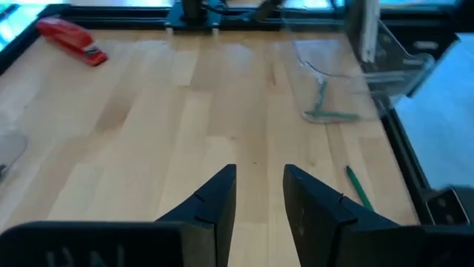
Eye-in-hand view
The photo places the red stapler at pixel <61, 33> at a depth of 47.8 cm.
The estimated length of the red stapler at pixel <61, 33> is 16.7 cm.
